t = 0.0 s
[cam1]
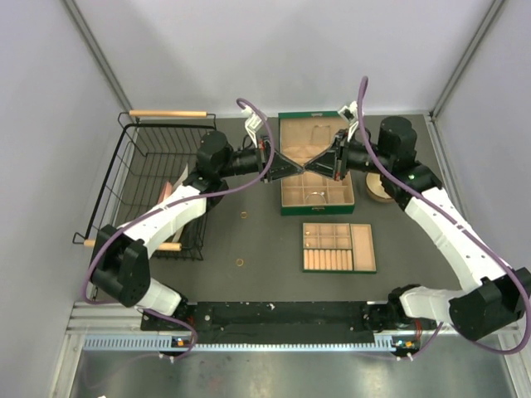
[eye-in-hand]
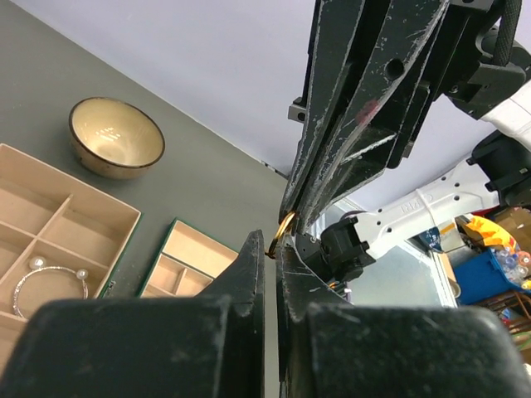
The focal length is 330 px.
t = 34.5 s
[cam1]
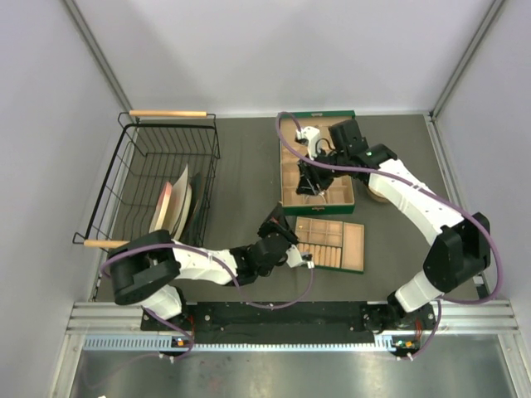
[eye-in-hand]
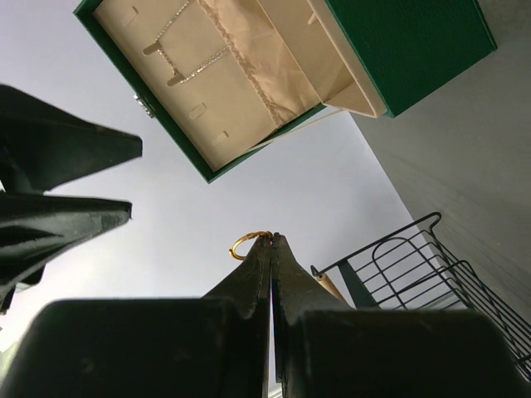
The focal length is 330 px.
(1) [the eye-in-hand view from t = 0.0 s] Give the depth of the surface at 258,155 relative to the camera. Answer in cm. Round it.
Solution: 81
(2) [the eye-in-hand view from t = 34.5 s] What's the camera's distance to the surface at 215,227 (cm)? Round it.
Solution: 68
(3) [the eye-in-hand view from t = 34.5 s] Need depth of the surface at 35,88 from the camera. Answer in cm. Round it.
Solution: 58
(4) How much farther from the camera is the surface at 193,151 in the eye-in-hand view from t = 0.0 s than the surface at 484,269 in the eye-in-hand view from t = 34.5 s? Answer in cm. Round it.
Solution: 22
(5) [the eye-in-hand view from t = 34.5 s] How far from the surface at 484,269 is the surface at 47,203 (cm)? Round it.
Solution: 46
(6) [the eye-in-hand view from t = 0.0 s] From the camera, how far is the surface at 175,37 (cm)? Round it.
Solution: 64
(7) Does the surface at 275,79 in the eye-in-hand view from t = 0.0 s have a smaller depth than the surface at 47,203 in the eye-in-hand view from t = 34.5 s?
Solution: no
